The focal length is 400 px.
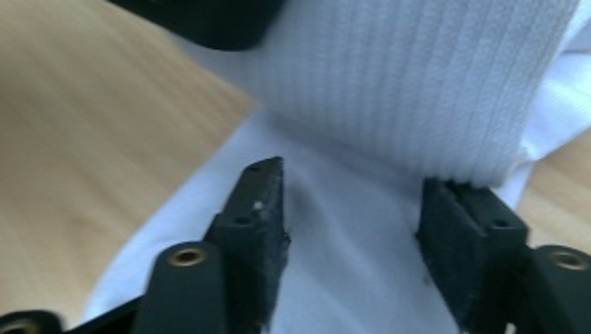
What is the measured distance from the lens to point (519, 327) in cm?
6.5

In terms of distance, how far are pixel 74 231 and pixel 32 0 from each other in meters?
0.122

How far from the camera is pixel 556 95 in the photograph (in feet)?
0.393

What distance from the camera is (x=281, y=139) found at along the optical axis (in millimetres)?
134

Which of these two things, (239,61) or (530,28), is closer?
(530,28)

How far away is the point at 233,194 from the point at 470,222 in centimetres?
4.6

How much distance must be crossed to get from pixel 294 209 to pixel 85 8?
13.5 cm

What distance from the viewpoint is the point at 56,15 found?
0.586 feet

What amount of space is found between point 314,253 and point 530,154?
7.2 cm

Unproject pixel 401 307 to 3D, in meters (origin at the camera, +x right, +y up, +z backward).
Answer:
(0.027, -0.036, -0.100)

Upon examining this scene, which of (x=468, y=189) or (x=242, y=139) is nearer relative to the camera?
(x=468, y=189)

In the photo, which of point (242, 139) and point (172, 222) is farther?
point (242, 139)

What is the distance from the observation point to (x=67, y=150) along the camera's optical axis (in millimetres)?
139

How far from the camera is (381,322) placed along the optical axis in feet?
0.325

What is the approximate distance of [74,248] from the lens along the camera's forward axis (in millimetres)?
119

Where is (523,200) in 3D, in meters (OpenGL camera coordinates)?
(0.069, -0.010, -0.116)

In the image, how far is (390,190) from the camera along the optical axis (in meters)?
0.120

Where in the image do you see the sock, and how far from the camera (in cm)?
[346,325], 10.0 cm
